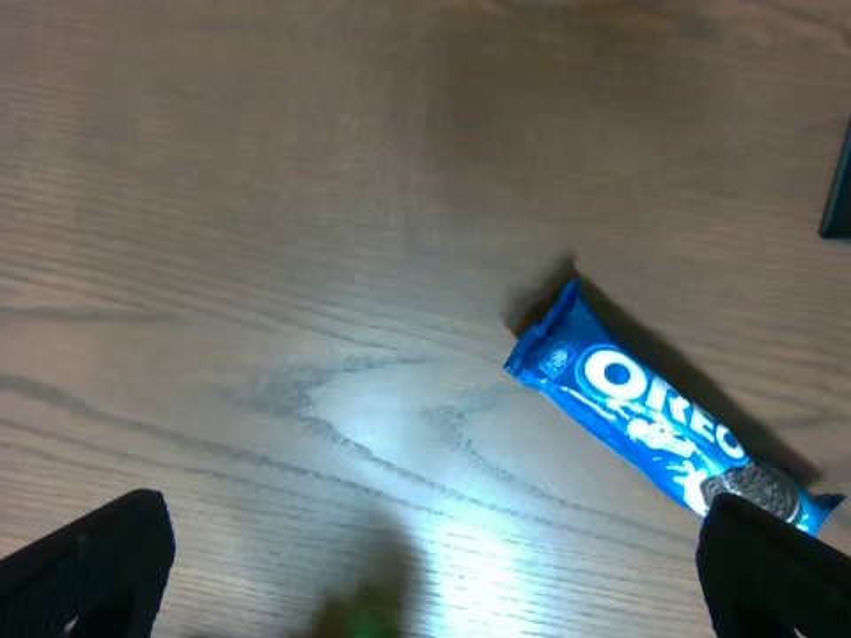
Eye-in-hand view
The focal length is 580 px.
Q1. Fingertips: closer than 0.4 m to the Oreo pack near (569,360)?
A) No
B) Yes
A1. B

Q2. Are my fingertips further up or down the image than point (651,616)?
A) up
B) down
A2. A

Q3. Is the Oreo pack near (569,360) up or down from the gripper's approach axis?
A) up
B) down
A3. B

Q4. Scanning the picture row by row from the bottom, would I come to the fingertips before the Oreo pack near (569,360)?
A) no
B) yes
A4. B

